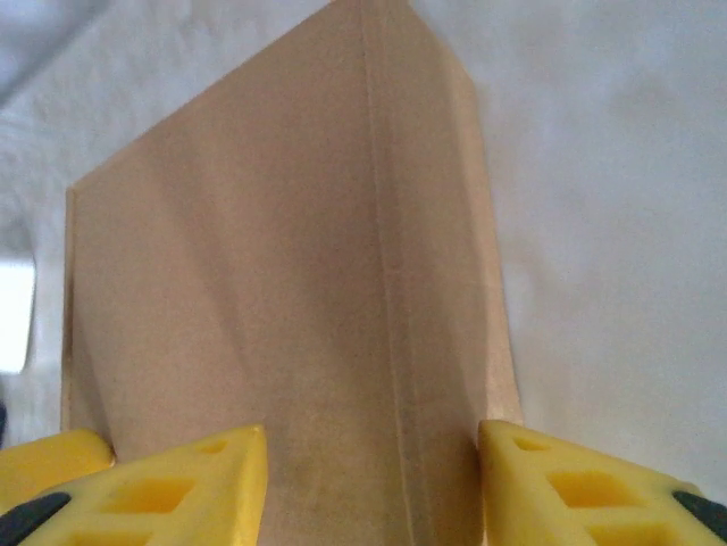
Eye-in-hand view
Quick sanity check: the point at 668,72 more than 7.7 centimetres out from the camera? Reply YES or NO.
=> YES
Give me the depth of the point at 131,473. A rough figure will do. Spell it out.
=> seven centimetres
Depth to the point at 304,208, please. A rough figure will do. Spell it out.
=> ten centimetres
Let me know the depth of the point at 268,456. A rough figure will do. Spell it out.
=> ten centimetres
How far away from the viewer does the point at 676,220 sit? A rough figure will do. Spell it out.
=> ten centimetres
